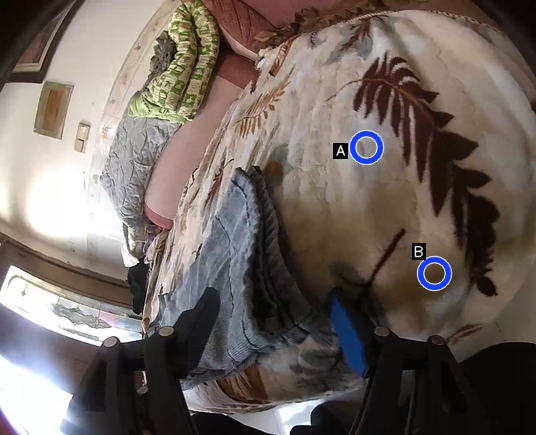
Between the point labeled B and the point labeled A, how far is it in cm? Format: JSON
{"answer_cm": 9}
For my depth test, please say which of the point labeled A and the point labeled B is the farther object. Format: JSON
{"answer": "point labeled A"}
